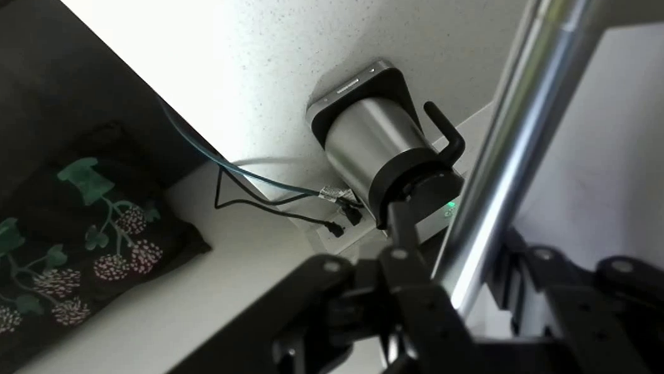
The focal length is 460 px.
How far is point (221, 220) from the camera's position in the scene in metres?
1.103

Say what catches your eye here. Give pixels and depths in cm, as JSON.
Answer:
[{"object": "bar handle", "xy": [514, 147], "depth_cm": 11.1}]

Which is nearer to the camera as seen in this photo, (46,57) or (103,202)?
(46,57)

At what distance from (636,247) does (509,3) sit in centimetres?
75.3

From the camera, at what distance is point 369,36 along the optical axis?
709mm

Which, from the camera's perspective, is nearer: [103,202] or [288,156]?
[288,156]

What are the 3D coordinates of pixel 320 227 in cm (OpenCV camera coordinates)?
(-2.2, 8.1, 92.0)

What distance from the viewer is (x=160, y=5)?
0.565 metres

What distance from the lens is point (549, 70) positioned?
98 mm

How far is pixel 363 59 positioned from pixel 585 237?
2.027 ft

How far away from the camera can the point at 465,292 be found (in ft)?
0.483

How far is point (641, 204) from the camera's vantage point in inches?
5.25

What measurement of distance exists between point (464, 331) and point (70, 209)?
1.092 metres

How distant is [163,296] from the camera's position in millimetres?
1060

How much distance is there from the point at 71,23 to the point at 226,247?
0.531 meters

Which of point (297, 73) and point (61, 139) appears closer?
point (297, 73)

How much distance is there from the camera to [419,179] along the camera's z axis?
621 millimetres

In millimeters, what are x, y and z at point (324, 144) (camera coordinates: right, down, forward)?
(-11, -69, 755)
